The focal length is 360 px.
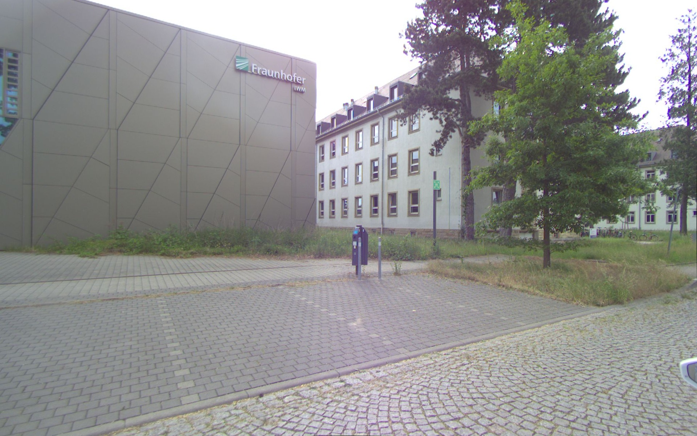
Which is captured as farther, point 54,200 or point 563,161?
point 54,200

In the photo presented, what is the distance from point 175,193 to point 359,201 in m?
25.0

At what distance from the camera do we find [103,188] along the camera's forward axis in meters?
15.1

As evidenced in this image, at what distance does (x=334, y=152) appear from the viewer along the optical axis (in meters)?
42.7

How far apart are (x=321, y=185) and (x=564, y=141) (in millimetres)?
36565

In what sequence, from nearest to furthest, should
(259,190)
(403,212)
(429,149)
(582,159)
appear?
1. (582,159)
2. (259,190)
3. (429,149)
4. (403,212)

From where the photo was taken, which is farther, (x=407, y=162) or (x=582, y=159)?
(x=407, y=162)

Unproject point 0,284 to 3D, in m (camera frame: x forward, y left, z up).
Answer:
(7.52, 7.39, -1.28)

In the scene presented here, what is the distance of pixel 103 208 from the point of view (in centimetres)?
1510

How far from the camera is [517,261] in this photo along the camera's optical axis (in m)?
12.1

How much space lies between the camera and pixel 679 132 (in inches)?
1554

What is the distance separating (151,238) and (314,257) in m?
6.35

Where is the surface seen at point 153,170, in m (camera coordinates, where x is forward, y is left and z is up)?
(16.09, 8.90, 2.15)

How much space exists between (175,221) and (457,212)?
62.0 feet

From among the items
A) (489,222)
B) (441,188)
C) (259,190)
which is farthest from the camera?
(441,188)

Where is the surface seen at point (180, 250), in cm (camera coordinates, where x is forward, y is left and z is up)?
(1302, 623, -104)

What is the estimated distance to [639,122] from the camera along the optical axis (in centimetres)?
969

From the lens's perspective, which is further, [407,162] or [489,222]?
[407,162]

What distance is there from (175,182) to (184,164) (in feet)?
3.07

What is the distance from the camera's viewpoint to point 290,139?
19446 mm

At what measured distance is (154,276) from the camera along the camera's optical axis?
8818 millimetres

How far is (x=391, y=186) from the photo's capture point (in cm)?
3325

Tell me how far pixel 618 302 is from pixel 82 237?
704 inches
